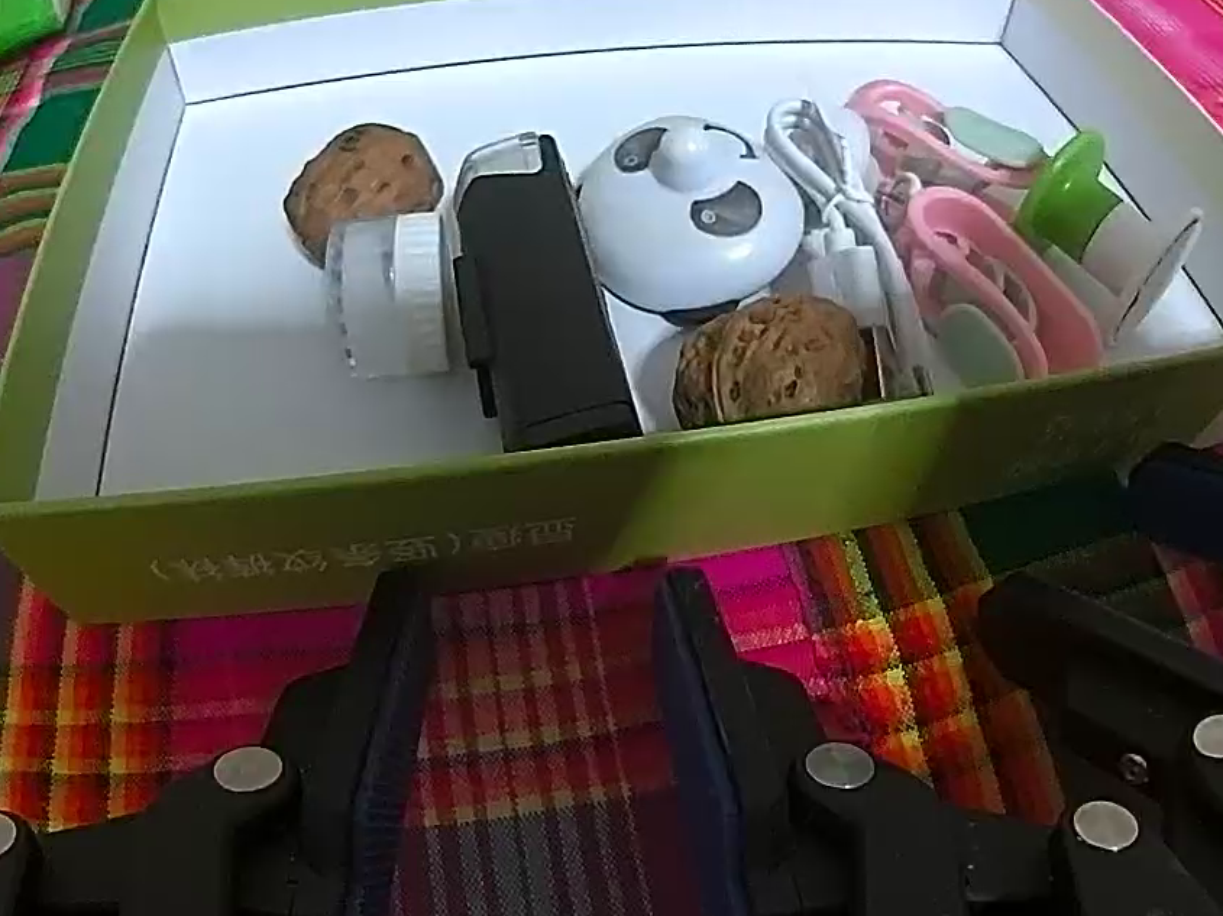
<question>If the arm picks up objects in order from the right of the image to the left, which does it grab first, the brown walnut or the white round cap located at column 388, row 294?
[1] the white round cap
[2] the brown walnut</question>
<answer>2</answer>
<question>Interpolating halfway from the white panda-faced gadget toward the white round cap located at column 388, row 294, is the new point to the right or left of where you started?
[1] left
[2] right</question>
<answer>1</answer>
